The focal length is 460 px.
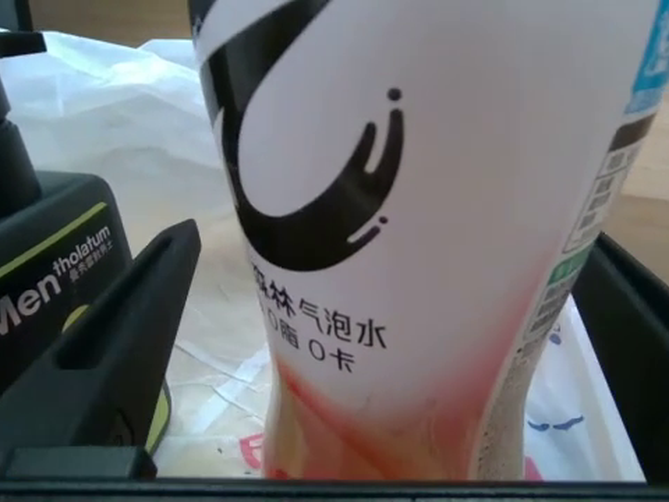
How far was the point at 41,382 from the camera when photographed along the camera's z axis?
7.1cm

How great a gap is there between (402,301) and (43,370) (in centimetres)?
5.8

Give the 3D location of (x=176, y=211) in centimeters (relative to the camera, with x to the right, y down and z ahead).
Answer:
(-7.7, -2.0, 22.6)

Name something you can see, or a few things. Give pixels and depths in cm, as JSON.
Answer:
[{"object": "dark pump bottle", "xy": [14, 279], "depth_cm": 10.0}]

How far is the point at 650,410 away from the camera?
3.21 inches

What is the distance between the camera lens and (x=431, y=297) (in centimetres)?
6.1

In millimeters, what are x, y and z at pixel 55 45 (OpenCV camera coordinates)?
(-104, -77, 173)

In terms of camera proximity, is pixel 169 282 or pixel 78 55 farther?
pixel 78 55

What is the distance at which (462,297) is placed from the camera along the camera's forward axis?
6.2 cm

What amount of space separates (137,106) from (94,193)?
0.08 metres

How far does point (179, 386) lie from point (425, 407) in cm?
13.5

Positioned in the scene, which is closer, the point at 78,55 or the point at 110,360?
the point at 110,360

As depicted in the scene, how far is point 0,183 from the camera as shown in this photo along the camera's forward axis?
0.10 m

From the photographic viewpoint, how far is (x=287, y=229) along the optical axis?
6.2 cm

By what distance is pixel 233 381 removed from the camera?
184 mm

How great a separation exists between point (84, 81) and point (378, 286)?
6.40 inches

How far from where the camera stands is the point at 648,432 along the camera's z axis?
0.269 ft

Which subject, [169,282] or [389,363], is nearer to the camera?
[389,363]
